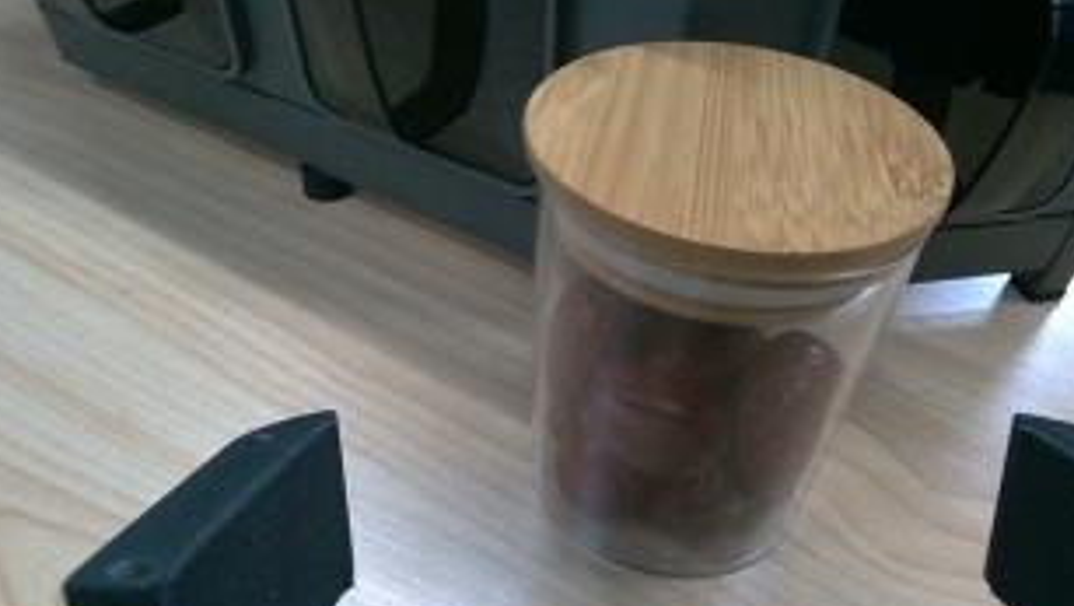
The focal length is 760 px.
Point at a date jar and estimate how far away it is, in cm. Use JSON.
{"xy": [743, 173], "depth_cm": 10.2}
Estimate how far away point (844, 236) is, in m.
0.092
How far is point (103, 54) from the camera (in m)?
0.244
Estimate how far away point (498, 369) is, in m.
0.181
